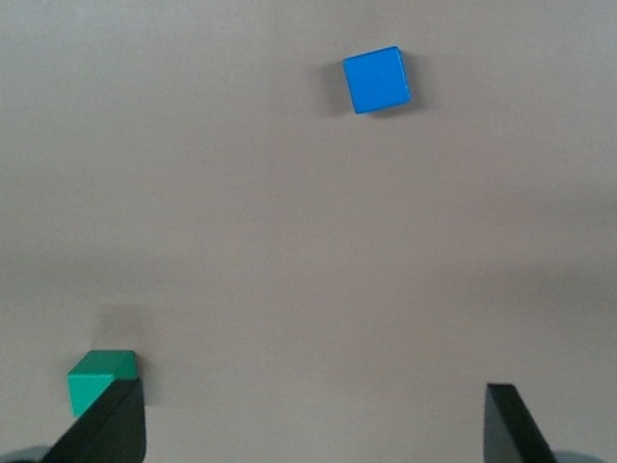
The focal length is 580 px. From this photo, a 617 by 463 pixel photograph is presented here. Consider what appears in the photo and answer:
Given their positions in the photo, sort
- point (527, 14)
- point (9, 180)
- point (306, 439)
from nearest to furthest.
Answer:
point (527, 14) → point (9, 180) → point (306, 439)

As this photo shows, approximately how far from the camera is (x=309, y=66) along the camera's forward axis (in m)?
0.542

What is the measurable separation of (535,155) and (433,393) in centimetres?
27.7

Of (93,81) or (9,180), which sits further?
(9,180)

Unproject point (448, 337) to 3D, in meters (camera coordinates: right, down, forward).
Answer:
(0.148, 0.111, 0.609)

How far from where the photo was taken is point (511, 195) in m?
0.558

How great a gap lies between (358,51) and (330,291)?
0.799 ft

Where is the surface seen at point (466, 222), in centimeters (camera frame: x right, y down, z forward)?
(15.8, -0.9, 57.0)

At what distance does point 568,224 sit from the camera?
559 mm

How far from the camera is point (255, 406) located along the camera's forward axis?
657mm

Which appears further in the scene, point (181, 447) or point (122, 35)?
point (181, 447)

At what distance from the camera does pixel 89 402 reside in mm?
615

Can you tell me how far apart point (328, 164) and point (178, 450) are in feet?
1.216

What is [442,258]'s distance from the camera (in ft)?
1.917

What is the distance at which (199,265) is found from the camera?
614 mm

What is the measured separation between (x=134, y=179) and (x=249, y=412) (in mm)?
282

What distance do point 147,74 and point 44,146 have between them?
0.130 m

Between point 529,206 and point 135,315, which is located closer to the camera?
point 529,206

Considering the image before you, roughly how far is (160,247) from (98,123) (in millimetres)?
138

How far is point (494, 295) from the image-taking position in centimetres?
59.0

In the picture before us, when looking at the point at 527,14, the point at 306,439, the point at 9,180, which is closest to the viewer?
the point at 527,14

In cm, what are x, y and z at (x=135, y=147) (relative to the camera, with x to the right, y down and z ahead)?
(-17.0, -8.4, 58.3)

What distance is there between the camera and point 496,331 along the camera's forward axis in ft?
1.974
